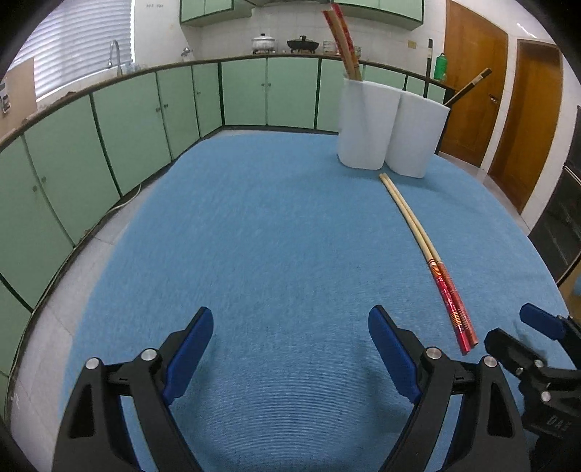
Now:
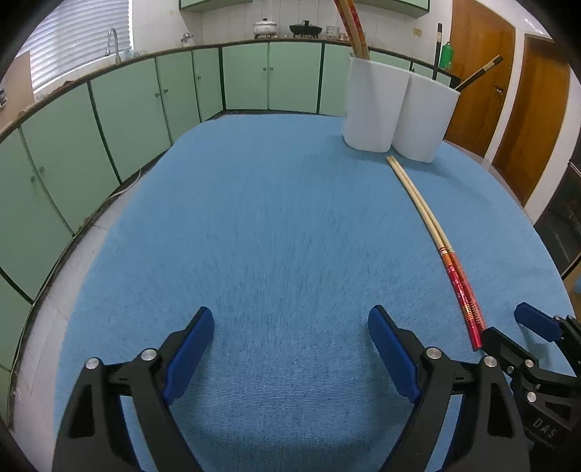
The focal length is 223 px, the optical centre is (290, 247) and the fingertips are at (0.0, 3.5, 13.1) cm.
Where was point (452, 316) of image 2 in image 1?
[441, 323]
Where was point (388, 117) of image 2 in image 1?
[380, 136]
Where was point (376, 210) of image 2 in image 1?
[368, 225]
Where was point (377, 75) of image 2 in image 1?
[369, 95]
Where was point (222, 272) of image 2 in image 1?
[223, 284]
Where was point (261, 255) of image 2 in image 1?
[259, 269]
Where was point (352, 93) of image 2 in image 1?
[345, 114]
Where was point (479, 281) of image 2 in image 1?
[468, 289]
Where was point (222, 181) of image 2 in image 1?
[223, 199]
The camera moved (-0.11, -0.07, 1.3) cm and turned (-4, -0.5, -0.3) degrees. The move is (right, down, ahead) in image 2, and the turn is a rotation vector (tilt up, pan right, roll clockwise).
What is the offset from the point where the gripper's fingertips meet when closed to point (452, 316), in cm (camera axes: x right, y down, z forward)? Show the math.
Same point in image 1: (441, 323)
Lens distortion: too large to triangulate
Depth ≈ 12.0 cm
Right of the camera ≈ 11.4 cm
Down from the camera ≈ 4.9 cm
From the fingertips = (right, down, depth) − fingertips = (11.4, 4.9, 12.0) − (0.0, 3.5, 13.1) = (11.4, 1.4, -1.1) cm
Between the fingers? no
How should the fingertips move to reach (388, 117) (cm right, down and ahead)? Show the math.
Same point in image 1: (380, 136)
Lens distortion: too large to triangulate
Depth ≈ 22.2 cm
Right of the camera ≈ 12.1 cm
Down from the camera ≈ -16.0 cm
From the fingertips = (right, down, depth) − fingertips = (12.1, -16.0, 22.2) − (0.0, 3.5, 13.1) = (12.1, -19.5, 9.1) cm
Between the fingers? no
